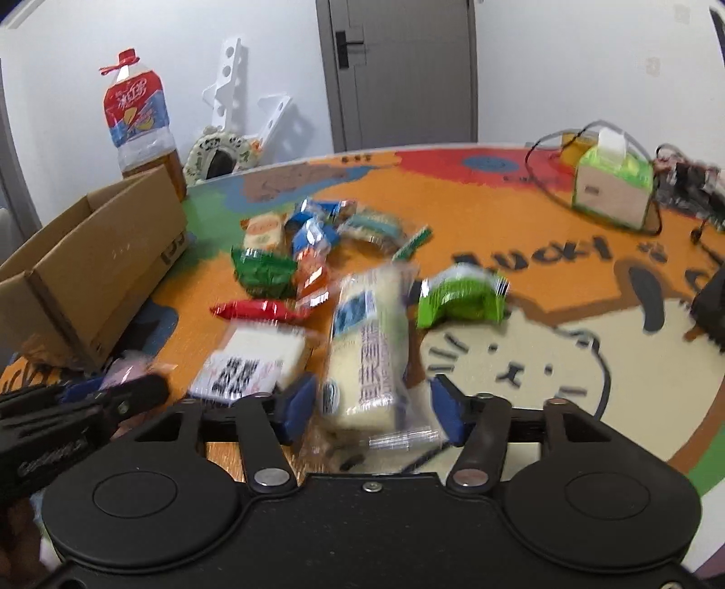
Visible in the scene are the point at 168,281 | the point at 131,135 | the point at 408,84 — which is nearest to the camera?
the point at 168,281

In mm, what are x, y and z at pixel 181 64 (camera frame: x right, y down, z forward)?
(-1095, -1347, 1350)

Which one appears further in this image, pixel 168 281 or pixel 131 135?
pixel 131 135

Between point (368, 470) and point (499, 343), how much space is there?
0.364 ft

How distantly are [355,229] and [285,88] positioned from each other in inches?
69.40

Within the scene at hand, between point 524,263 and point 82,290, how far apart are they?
350mm

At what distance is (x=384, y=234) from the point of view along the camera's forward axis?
276 millimetres

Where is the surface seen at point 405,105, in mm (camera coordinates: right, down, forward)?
(188, -1105, 1703)

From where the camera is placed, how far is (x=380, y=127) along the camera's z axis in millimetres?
1776

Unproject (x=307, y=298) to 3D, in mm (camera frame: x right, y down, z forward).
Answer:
(-43, -1, 222)

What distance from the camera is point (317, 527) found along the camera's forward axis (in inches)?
1.77

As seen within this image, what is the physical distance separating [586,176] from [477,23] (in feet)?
5.797

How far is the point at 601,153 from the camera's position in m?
0.290

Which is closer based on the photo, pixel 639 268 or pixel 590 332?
pixel 590 332

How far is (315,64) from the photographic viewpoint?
1505 millimetres

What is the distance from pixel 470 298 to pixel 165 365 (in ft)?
0.700

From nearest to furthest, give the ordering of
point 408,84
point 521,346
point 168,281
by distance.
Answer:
point 521,346, point 168,281, point 408,84

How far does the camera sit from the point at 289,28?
4.421ft

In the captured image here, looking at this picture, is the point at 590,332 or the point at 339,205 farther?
the point at 339,205

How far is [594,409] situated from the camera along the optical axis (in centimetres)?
15.3

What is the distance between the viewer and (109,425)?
4.05 inches

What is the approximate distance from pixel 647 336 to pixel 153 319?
39.4cm

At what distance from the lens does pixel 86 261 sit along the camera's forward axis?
7.23 inches
